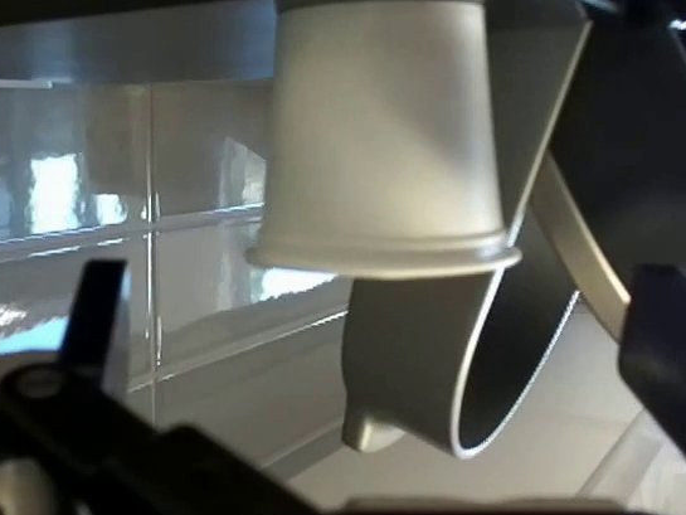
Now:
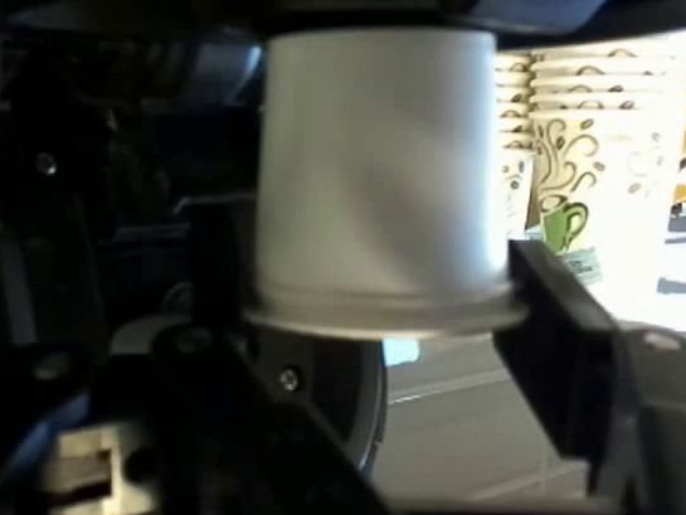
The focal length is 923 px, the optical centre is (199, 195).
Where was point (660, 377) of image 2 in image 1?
on the gripper
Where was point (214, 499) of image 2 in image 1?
on the gripper
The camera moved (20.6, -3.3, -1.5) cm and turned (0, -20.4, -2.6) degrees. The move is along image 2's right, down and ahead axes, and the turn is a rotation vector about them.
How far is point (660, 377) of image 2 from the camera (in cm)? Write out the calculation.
Match in image 1: it moves with the camera, so can't triangulate
Estimated depth: about 11.6 cm
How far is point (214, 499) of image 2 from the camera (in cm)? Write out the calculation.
Match in image 1: it moves with the camera, so can't triangulate
Estimated depth: about 10.1 cm
